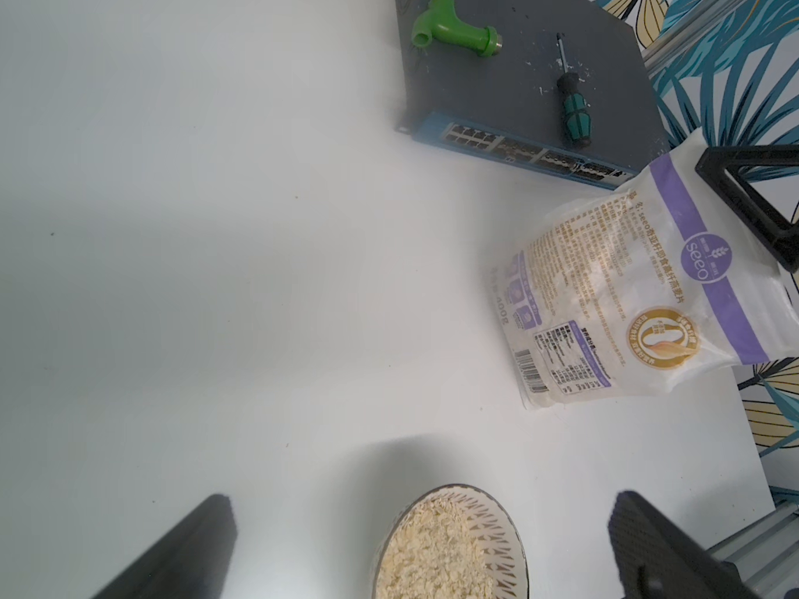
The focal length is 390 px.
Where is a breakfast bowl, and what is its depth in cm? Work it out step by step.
Location: (453, 568)
Edge pixels: (377, 560), (525, 560)
Apparent size = 525 - 377 = 148 px
Actual size ≈ 10.2 cm
Depth = focal length × actual size / apparent size = 390 × 10.2 / 148 = 26.9 cm
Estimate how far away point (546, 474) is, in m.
0.371
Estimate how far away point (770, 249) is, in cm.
22.0
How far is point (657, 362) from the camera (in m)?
0.286
